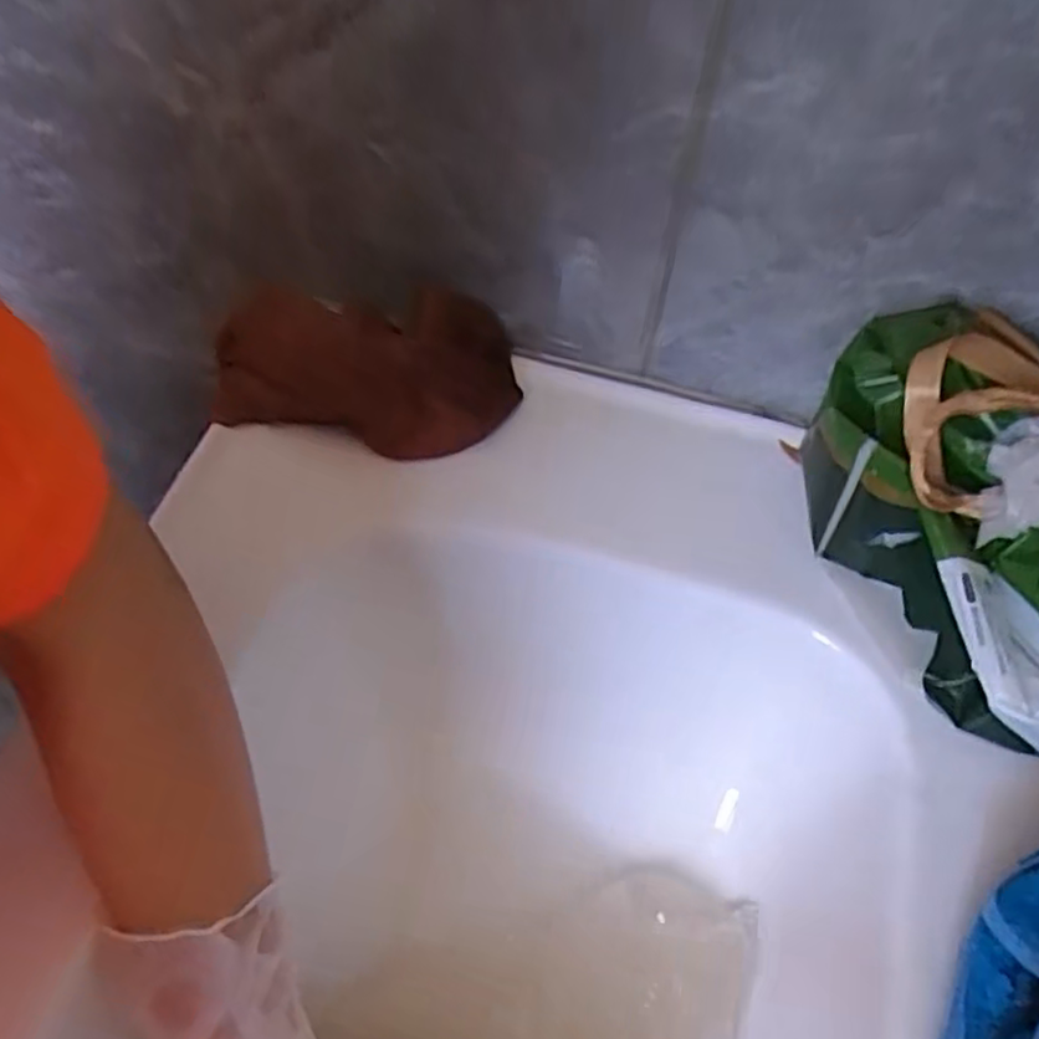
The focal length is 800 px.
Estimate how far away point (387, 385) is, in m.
0.406
